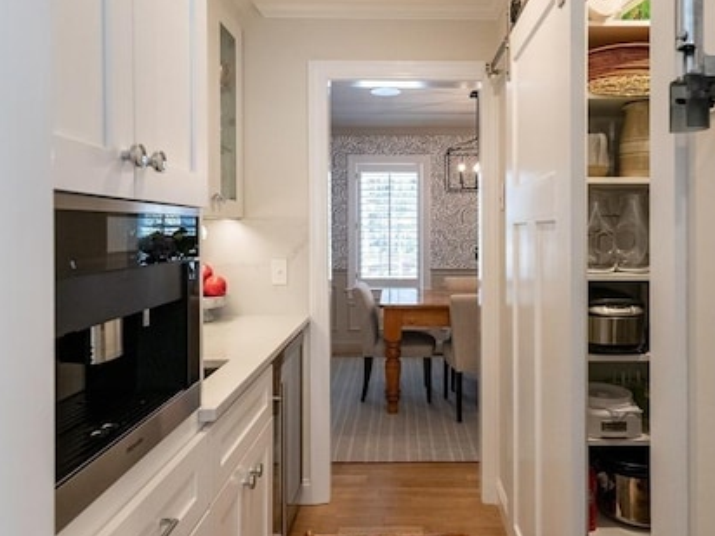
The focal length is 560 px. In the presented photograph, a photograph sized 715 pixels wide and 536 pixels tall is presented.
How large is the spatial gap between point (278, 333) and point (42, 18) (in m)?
1.88

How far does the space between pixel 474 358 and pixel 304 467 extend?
1536mm

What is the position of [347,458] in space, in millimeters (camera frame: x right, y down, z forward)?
(-43, 1120, 3373)

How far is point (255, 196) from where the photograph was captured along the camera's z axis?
9.39ft

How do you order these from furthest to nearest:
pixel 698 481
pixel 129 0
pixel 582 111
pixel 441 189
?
pixel 441 189, pixel 582 111, pixel 129 0, pixel 698 481

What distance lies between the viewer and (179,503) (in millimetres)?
1198

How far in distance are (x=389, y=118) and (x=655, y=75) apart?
504 cm

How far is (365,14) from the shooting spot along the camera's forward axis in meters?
2.75

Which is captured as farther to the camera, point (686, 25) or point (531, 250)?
point (531, 250)

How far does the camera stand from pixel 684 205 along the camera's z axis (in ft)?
2.68

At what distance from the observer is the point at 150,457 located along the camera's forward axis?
3.65ft

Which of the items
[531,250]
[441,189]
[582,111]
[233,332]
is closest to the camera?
[582,111]

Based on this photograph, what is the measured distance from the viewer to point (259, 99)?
282 cm

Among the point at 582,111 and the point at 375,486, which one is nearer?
the point at 582,111

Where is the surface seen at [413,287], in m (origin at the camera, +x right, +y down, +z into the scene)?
(0.66, 0.21, 6.34)

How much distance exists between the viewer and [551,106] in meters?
1.38

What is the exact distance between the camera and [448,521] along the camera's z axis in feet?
8.62

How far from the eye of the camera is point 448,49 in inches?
108

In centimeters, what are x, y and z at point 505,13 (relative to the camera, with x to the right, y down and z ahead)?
(68, -117, 244)

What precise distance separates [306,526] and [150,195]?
2.06 metres

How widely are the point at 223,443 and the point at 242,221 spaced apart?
159 centimetres

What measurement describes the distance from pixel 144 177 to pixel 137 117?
4.2 inches

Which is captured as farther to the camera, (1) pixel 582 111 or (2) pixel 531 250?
(2) pixel 531 250
